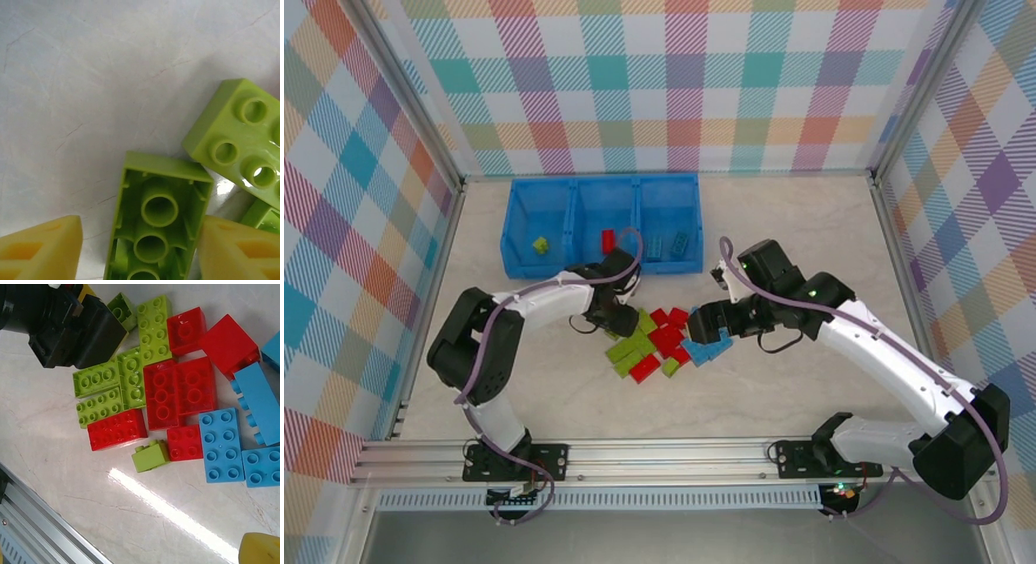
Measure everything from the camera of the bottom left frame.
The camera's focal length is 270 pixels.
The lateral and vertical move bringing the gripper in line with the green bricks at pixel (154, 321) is 1.4 in right and 2.7 in up.
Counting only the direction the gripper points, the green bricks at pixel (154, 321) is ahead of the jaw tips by 8.7 in.
